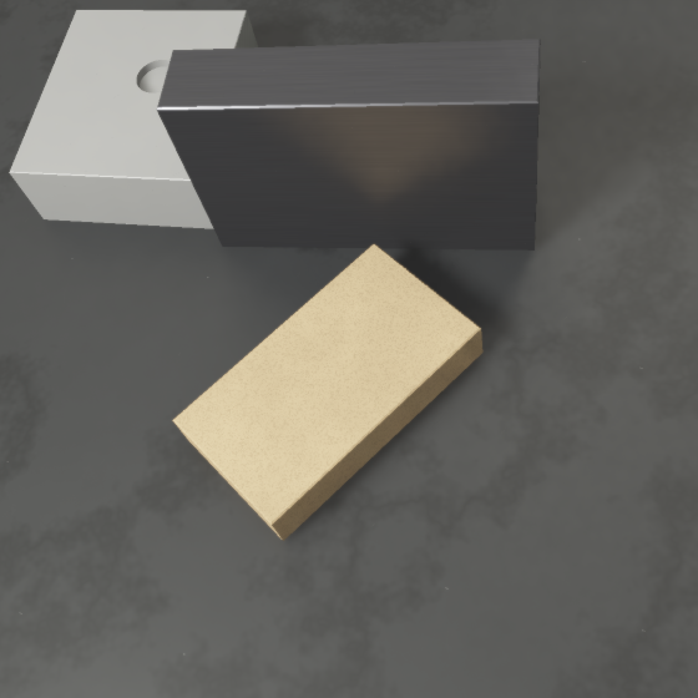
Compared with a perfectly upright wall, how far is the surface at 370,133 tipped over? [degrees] 0°
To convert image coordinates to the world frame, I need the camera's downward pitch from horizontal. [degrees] 60°
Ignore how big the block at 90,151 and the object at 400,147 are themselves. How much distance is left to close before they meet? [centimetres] 0.4 cm
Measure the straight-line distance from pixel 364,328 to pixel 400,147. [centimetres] 9.7 cm
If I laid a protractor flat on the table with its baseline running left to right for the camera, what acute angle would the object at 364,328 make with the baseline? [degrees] 43°
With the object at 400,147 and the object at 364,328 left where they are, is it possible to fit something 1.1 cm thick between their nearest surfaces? Yep
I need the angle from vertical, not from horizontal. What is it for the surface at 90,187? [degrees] 0°
